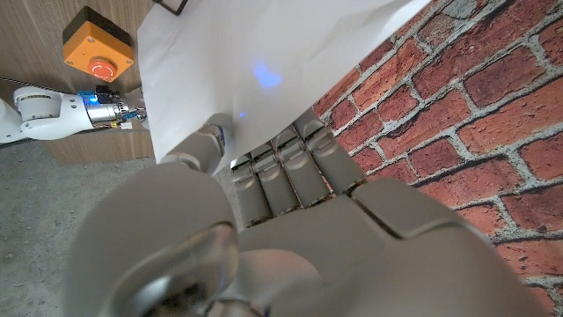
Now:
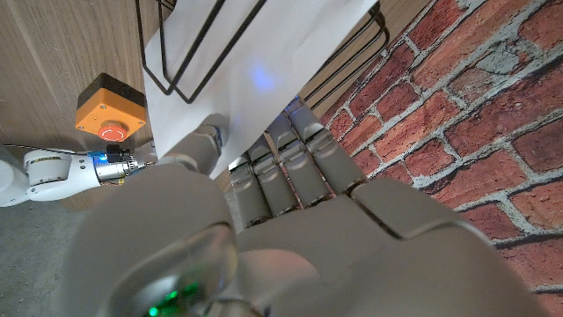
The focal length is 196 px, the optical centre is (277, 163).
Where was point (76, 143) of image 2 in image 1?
[64, 85]
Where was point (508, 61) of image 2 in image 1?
[468, 5]
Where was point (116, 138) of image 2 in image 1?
[106, 76]
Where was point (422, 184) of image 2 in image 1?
[391, 128]
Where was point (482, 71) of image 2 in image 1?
[447, 17]
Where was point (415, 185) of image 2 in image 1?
[385, 129]
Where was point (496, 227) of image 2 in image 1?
[445, 158]
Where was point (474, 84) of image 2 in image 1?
[439, 30]
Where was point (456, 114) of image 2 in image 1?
[423, 59]
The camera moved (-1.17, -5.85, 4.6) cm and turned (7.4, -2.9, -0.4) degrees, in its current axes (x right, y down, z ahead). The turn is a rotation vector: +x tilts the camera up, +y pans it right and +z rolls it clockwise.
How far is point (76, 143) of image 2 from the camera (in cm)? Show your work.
Match in image 1: (64, 85)
Lens distortion: small, but non-square pixels can throw off triangulation
Depth by eye ≈ 40.4 cm
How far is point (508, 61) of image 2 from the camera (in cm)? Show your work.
Match in image 1: (468, 5)
Lens distortion: small, but non-square pixels can throw off triangulation
Depth by eye ≈ 31.3 cm
